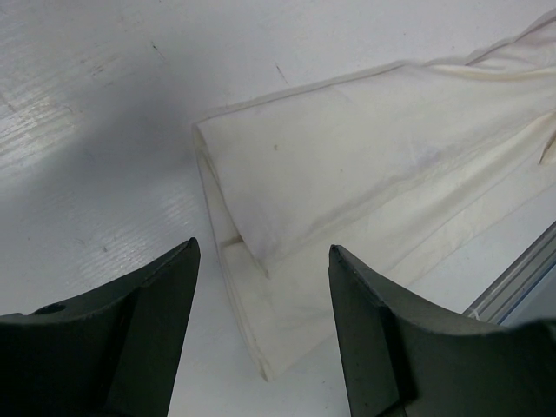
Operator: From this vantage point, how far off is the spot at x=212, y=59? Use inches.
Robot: 8.9 in
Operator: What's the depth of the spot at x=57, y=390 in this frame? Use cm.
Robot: 6.0 cm
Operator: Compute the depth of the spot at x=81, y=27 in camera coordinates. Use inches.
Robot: 7.5 in
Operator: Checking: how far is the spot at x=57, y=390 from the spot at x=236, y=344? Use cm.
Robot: 25.1 cm
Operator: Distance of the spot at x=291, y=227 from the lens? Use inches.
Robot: 11.1 in
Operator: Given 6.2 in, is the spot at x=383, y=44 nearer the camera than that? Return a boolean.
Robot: false
